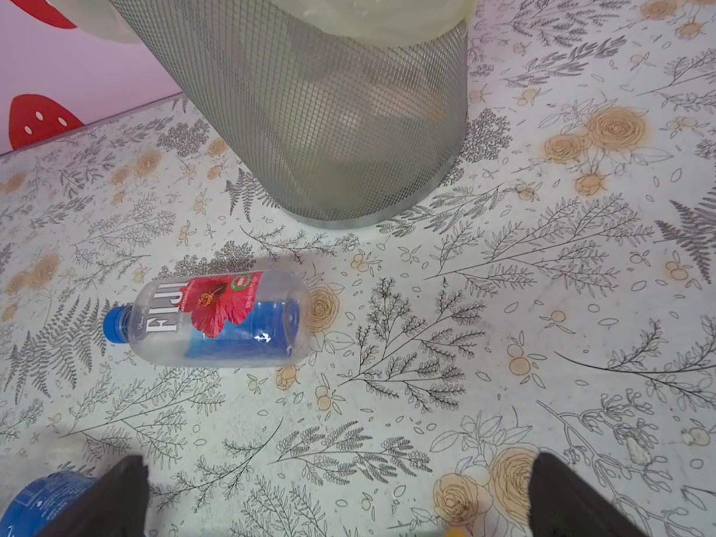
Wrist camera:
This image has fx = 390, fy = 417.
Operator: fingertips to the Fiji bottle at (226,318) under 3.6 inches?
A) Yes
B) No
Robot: B
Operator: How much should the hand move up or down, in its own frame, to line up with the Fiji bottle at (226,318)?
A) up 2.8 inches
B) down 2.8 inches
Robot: B
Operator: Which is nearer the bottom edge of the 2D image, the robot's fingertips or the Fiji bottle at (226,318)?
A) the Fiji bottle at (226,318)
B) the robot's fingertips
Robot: B
